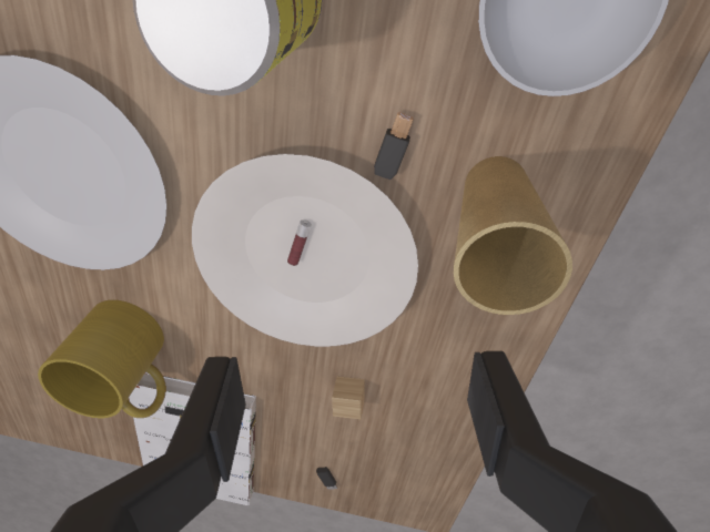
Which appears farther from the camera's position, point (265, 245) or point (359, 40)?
point (265, 245)

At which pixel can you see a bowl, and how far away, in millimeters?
(566,40), 312 millimeters

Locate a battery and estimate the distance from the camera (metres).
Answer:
(298, 242), 0.420 metres

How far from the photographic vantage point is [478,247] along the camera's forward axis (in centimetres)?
34.7

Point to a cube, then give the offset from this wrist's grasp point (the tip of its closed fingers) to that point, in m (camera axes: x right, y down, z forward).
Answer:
[348,397], offset (-0.007, 0.106, 0.377)

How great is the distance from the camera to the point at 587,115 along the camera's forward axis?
1.117 feet

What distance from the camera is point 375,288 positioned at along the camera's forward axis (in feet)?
1.455

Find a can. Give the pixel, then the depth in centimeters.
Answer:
[223, 39], 24.1 centimeters

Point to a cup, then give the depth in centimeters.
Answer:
(507, 254), 34.4 centimeters

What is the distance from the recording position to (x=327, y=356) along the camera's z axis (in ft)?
1.695

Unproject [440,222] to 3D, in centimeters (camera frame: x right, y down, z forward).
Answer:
(7.1, -3.6, 40.5)

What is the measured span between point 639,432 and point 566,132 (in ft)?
4.982

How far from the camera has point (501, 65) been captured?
304 mm

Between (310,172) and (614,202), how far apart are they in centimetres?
23.2

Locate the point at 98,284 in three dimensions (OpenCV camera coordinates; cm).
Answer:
(-26.4, 1.9, 50.6)

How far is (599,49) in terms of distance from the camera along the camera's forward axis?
0.306 metres

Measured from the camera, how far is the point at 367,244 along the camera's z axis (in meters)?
0.424

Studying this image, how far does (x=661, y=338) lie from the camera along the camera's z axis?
1311 millimetres

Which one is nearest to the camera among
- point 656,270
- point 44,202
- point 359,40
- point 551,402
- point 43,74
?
point 359,40

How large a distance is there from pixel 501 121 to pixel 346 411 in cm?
32.6

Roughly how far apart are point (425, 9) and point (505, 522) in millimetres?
2066

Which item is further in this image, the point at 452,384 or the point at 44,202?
the point at 452,384

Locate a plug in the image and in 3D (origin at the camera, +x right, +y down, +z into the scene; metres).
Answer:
(393, 147), at (0.028, -0.086, 0.359)
